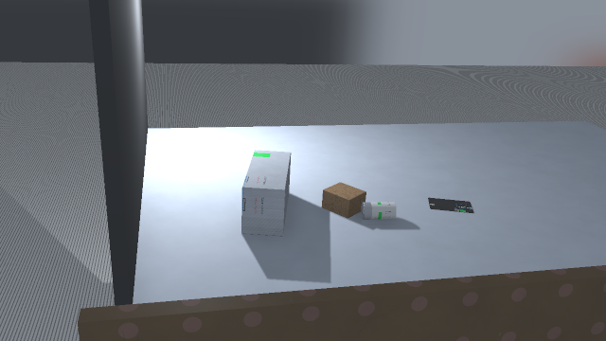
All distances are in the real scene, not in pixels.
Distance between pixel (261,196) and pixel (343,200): 0.178 metres
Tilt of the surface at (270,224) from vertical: 0°
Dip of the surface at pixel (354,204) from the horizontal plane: 89°
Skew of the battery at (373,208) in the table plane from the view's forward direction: 83°
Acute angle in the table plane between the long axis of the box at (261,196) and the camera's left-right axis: 88°
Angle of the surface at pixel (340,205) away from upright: 0°
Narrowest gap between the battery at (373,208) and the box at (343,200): 0.007 metres
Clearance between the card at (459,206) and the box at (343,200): 0.135 metres
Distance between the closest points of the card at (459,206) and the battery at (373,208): 0.092 metres
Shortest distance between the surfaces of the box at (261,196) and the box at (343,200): 0.067 metres
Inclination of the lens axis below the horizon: 22°
